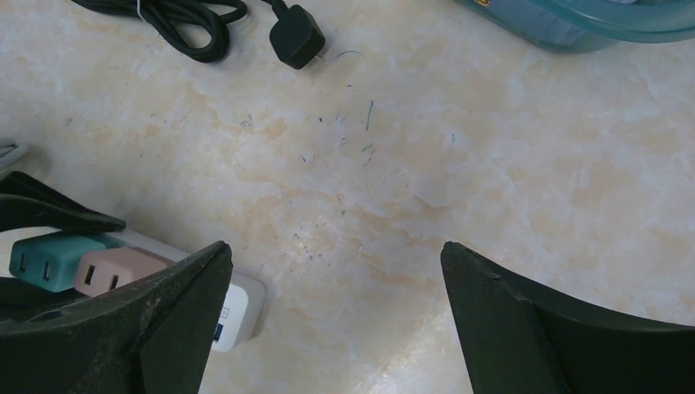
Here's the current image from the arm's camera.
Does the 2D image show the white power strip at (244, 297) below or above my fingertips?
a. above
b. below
b.
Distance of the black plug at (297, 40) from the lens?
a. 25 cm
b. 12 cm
a.
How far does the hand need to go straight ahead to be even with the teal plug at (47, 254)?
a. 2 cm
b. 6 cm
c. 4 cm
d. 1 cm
c.
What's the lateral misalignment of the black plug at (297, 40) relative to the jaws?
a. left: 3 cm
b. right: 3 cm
a.
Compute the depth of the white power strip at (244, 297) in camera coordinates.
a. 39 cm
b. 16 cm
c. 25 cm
c.
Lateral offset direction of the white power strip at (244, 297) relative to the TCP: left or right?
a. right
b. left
b.
